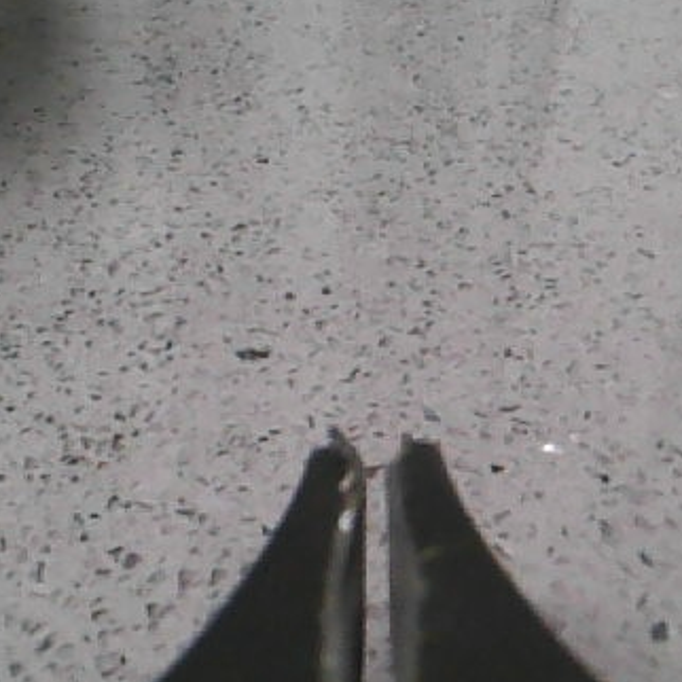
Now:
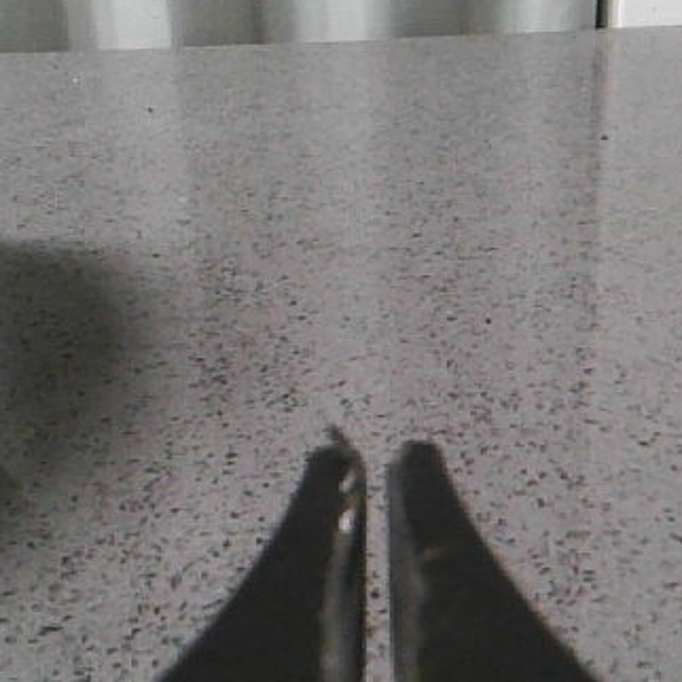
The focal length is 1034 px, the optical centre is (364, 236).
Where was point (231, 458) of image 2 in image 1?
[177, 155]
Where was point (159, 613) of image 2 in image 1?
[95, 296]
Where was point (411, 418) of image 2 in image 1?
[373, 128]
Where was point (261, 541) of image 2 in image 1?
[206, 235]
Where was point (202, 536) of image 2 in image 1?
[143, 228]
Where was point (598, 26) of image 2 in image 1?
out of view
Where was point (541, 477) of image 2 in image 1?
[507, 190]
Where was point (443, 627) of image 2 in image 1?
on the gripper
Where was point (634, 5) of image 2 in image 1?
out of view
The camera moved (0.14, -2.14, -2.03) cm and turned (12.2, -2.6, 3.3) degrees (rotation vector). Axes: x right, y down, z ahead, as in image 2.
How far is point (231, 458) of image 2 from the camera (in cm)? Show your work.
Match in image 1: (177, 155)
Lens distortion: small
Corrected for the turn = (177, 155) rotated by (-12.2, 2.6, -3.3) degrees = (226, 385)
Shift in y = 385 - 458 = -73 px
Pixels from centre = 385 - 236 = 149 px
Depth = (focal length * move down - pixels from centre * move ahead) / shift = (1034 * (-2.14) - 149 * (-2.03)) / (-73) = (-2212.76 - (-302.47)) / (-73) = -1910.29 / (-73) = 26.2 cm
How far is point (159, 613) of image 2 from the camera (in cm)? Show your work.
Match in image 1: (95, 296)
Lens distortion: small
Corrected for the turn = (95, 296) rotated by (-12.2, 2.6, -3.3) degrees = (146, 536)
Shift in y = 536 - 613 = -77 px
Pixels from centre = 536 - 236 = 300 px
Depth = (focal length * move down - pixels from centre * move ahead) / shift = (1034 * (-2.14) - 300 * (-2.03)) / (-77) = (-2212.76 - (-609)) / (-77) = -1603.76 / (-77) = 20.8 cm
